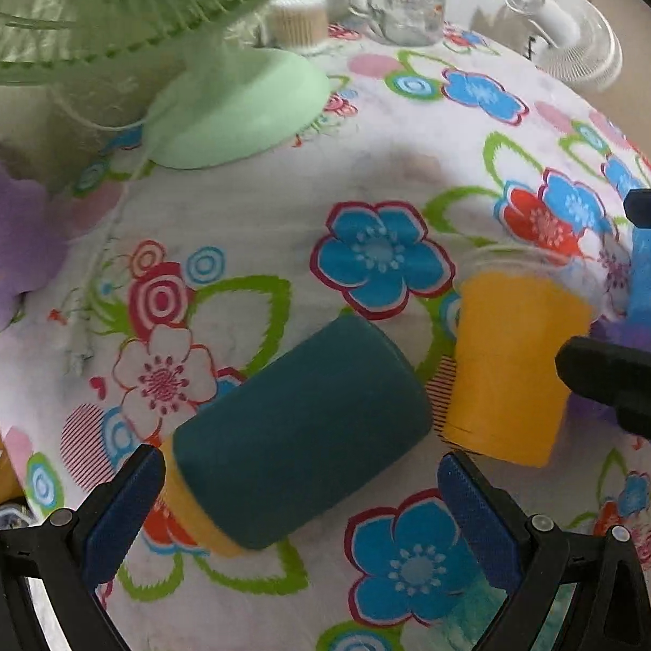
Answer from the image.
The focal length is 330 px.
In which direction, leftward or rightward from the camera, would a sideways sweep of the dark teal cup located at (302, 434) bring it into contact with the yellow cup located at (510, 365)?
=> rightward
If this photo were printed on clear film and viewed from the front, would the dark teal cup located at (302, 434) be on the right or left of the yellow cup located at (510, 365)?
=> left
